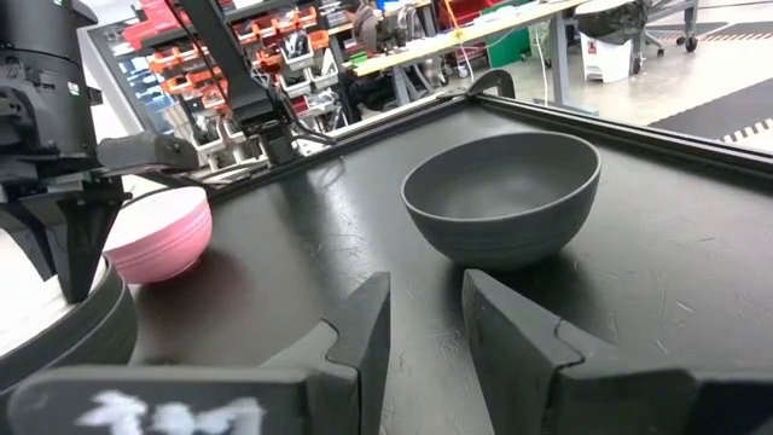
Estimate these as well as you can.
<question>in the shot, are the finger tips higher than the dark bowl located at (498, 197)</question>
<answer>no</answer>
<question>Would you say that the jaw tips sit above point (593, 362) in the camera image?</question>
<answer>yes</answer>
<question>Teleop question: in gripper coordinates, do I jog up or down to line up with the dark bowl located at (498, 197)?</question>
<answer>down</answer>
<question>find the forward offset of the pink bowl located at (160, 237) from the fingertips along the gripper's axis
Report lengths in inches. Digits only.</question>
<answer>11.3</answer>
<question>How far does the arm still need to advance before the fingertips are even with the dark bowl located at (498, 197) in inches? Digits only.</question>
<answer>9.9</answer>
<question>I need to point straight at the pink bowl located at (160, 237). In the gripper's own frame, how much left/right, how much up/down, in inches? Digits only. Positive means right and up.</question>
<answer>[-10.0, -4.3]</answer>
